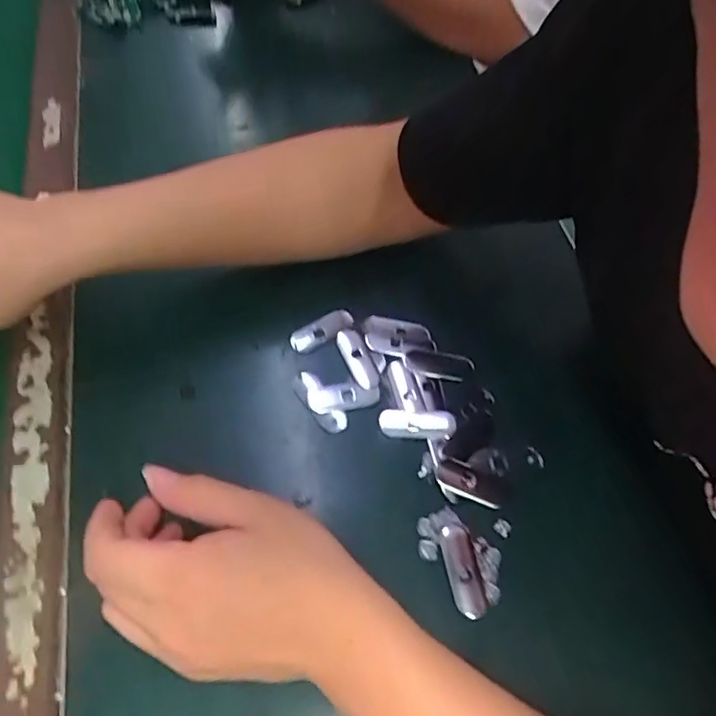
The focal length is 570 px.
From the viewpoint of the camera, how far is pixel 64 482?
1.180 feet

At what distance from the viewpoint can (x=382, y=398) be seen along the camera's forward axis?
0.40 metres

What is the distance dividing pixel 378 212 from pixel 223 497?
223 mm

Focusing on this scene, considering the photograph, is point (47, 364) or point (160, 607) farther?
point (47, 364)

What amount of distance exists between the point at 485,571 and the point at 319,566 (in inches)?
4.55

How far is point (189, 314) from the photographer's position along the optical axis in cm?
46.4

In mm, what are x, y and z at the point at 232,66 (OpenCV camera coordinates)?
(-160, -371, 730)

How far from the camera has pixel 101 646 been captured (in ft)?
1.08

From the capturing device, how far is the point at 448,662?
0.28 metres

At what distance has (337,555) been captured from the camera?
0.29 metres

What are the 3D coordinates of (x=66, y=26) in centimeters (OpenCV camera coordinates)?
(-28.3, -32.1, 55.7)

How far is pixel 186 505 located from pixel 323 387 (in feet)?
0.43

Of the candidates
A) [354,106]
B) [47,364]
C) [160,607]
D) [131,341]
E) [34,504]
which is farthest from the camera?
[354,106]

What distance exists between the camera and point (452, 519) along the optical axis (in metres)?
0.36

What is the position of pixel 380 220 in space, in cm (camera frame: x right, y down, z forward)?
(1.6, -9.8, 41.2)

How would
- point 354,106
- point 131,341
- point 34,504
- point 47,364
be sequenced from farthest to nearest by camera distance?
point 354,106, point 131,341, point 47,364, point 34,504

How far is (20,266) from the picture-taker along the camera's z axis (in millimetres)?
323

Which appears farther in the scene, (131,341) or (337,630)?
(131,341)

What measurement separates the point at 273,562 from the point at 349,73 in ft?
2.08

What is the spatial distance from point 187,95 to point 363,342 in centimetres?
50.7

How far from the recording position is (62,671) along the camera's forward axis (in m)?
0.31

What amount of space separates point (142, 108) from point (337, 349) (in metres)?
0.52
